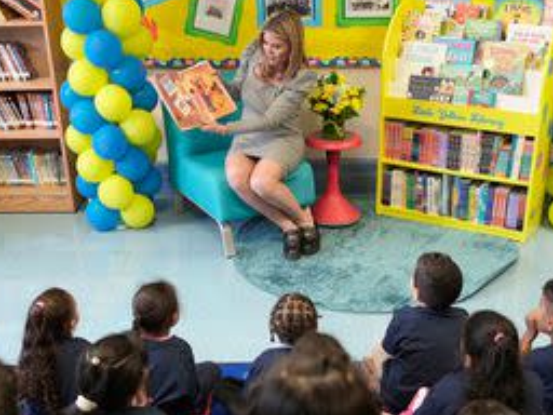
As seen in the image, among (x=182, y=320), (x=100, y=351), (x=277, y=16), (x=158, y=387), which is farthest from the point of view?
(x=277, y=16)

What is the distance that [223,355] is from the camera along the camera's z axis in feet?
10.5

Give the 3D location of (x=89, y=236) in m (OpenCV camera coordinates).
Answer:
(-1.09, 0.18, 4.52)

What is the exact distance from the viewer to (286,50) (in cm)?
423

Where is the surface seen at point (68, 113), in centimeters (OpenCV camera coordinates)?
(-127, -56, 483)

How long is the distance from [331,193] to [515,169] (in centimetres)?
108

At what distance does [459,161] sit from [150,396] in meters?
2.68

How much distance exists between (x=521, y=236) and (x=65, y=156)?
275 centimetres

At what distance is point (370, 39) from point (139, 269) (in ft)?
6.71

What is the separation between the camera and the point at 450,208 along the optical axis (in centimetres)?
449

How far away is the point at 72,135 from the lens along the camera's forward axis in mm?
4448

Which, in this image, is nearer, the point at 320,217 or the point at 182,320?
the point at 182,320

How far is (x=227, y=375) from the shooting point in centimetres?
296

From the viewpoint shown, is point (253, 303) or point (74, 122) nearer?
point (253, 303)

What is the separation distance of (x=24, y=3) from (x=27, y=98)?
0.56m

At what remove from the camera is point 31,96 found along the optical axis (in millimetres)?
4804

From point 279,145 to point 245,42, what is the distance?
3.22 ft

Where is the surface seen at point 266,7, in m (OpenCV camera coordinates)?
(-0.05, -1.19, 4.80)

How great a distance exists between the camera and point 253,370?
235 cm

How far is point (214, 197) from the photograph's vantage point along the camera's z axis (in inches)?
165

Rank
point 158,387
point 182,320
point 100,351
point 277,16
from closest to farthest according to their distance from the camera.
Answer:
1. point 100,351
2. point 158,387
3. point 182,320
4. point 277,16

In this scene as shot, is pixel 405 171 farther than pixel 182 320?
Yes

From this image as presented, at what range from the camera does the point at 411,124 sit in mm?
4503
